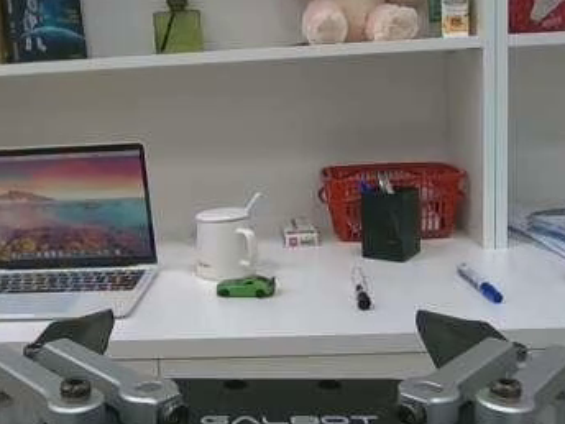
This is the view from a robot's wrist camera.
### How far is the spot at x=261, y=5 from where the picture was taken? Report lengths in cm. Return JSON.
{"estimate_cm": 123.8}

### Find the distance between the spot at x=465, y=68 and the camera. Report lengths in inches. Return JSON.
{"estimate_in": 44.6}

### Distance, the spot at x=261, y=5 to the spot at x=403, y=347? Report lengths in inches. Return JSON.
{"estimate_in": 29.7}

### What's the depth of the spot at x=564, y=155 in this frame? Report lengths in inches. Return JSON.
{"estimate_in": 51.0}

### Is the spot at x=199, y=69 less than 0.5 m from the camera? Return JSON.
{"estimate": false}

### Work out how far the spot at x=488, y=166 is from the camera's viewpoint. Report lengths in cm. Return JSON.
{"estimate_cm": 106.2}

